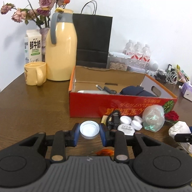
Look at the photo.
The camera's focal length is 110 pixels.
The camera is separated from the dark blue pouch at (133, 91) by 356mm.
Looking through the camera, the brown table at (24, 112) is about 249mm away.
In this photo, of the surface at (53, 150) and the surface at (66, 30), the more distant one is the surface at (66, 30).
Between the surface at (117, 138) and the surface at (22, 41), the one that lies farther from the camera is the surface at (22, 41).
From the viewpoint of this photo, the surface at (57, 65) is 418mm away.
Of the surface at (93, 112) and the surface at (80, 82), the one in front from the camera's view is the surface at (93, 112).
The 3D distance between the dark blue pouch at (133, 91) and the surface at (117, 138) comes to 293mm.
